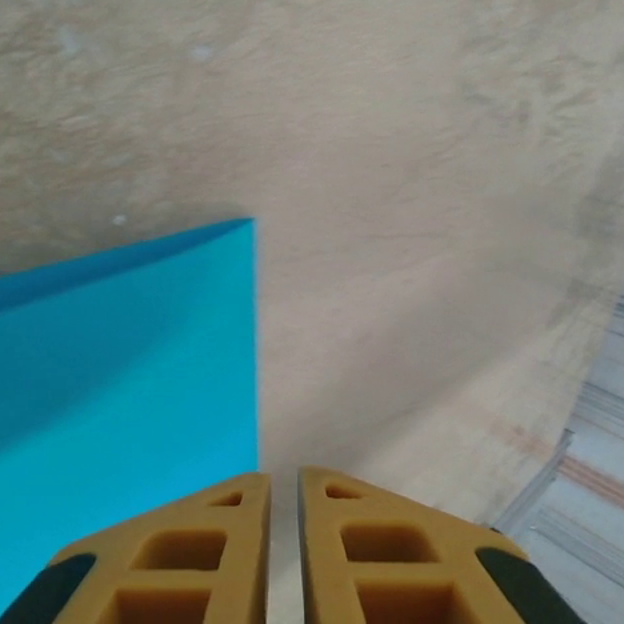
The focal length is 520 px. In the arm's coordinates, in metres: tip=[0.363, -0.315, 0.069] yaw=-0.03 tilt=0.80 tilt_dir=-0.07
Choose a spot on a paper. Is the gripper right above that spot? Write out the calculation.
Paper: pixel (55, 423)
Spot straight below the gripper: (139, 380)
Gap right in the picture ≈ -0.021 m
Gap up in the picture ≈ -0.001 m
Picture right, in the arm's axes = (cos(yaw), sin(yaw)) = (cos(-0.03), sin(-0.03)) = (1.000, -0.030)
Picture up, in the arm's axes = (-sin(yaw), cos(yaw)) = (0.030, 1.000)
Move = gap right × picture right + gap up × picture up = -0.021 × (1.000, -0.030) + (-0.001) × (0.030, 1.000) = (-0.021, 0.000) m
Target = tip + move = (0.363, -0.315) + (-0.021, 0.000) = (0.342, -0.315) m
Distance to move = √((-0.021)² + 0.000²) = 0.021 m
Lined up (within 0.02 m)? 0.021 ≥ 0.02, so no
